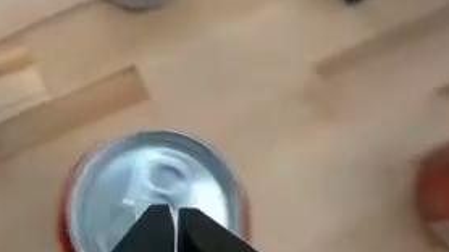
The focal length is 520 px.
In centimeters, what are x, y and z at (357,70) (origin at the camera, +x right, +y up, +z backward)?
(7.7, 3.3, -33.0)

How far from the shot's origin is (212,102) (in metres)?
0.306

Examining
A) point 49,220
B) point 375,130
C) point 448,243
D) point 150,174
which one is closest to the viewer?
point 150,174

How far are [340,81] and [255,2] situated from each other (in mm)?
69

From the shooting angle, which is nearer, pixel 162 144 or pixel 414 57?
pixel 162 144

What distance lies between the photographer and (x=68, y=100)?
28.8 cm

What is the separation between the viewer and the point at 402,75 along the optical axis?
0.335m

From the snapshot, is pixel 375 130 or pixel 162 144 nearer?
pixel 162 144

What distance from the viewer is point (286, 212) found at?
0.296 metres

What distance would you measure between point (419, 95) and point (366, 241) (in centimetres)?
9.4

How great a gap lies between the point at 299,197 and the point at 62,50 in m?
0.159

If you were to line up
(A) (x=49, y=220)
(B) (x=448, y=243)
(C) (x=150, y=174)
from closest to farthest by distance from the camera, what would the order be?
(C) (x=150, y=174)
(A) (x=49, y=220)
(B) (x=448, y=243)

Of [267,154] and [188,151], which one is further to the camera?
[267,154]

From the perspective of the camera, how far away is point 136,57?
304 mm

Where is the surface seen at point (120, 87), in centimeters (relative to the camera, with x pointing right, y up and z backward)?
(-6.0, 2.2, -29.7)

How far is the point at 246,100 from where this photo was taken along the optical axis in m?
0.310

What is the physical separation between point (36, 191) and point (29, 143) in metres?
0.028

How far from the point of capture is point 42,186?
0.891 ft

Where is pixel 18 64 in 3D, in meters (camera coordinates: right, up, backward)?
(-0.119, 0.036, -0.288)

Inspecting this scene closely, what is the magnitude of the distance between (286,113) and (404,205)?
0.268ft

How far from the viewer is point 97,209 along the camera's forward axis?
15.9cm

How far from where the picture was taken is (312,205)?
0.985 ft

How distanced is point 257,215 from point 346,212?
0.049 m
